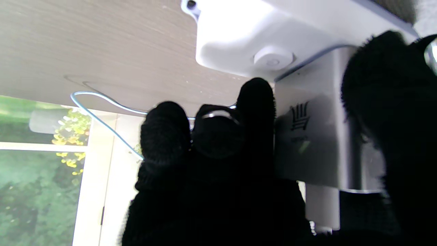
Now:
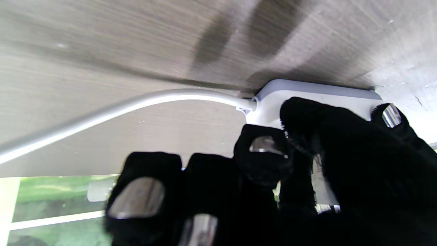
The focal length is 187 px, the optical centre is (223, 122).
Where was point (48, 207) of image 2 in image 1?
out of view
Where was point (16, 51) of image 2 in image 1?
out of view
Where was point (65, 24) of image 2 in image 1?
out of view
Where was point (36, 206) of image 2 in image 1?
out of view
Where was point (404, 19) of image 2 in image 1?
out of view
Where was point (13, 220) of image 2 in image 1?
out of view
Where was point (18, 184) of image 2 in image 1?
out of view
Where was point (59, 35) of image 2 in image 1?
out of view
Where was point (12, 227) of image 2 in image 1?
out of view
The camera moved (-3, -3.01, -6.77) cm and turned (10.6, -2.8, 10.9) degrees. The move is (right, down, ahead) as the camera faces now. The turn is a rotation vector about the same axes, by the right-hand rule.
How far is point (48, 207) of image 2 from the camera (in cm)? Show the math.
Same point in image 1: out of view, so can't triangulate
Depth by eye ≈ 38.9 cm
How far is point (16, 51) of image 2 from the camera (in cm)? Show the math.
Same point in image 1: out of view, so can't triangulate
Depth by eye ≈ 7.8 cm
